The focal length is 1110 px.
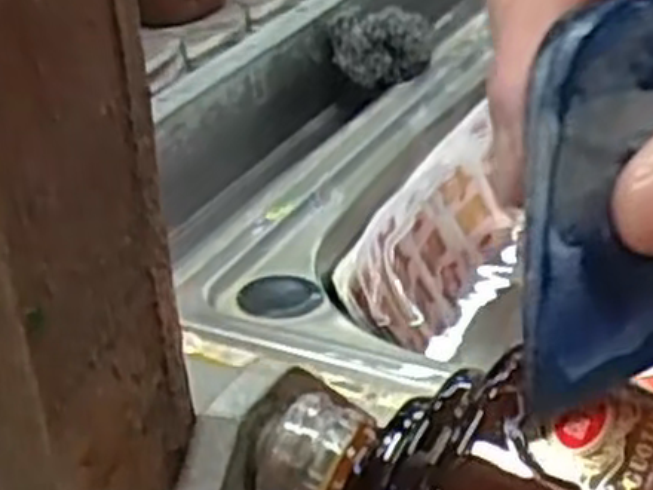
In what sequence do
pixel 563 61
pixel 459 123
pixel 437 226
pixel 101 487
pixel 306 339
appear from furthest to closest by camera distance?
pixel 459 123 → pixel 437 226 → pixel 306 339 → pixel 101 487 → pixel 563 61

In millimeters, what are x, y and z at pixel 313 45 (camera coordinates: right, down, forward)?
(-9, -126, 719)

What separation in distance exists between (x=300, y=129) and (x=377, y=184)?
0.437ft

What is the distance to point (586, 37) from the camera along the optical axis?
0.17m

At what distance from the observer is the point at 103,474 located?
0.19 meters

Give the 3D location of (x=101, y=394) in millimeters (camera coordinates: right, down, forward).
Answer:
(-38, 25, 182)

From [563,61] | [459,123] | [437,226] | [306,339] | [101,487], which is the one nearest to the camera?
[563,61]

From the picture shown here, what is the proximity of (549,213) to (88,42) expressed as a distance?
7.3 cm

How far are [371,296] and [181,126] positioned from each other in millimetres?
141

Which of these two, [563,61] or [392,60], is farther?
[392,60]

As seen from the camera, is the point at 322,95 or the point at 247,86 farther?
the point at 322,95

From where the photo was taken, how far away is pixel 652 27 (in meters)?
0.17

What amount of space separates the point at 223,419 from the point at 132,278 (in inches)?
1.53

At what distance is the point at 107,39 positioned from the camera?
0.556 feet

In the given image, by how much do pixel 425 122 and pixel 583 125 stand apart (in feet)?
1.68

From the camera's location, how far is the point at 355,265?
1.869ft

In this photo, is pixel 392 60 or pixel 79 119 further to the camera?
pixel 392 60

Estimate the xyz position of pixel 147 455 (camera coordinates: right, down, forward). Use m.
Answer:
(-0.033, 0.038, 0.198)

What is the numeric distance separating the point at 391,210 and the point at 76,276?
0.45m

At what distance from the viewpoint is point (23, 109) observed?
156mm

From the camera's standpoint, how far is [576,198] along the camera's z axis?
170 mm

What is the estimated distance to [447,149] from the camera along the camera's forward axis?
2.243ft

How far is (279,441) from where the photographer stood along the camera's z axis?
0.704 ft
